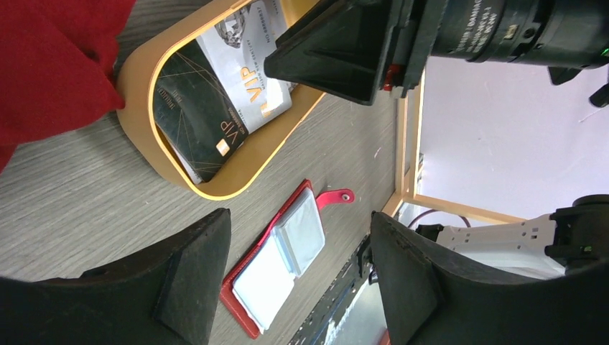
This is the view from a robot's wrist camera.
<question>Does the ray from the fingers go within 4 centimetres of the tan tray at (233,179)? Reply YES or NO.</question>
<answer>NO.</answer>
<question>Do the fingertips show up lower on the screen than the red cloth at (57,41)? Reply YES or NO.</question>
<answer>YES.</answer>
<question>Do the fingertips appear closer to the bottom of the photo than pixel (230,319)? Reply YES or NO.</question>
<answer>NO.</answer>
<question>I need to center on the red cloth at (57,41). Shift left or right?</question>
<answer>Left.</answer>
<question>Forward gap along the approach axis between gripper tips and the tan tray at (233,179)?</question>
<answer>5.6 centimetres.</answer>
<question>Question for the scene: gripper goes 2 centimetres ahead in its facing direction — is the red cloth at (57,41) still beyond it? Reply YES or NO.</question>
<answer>YES.</answer>
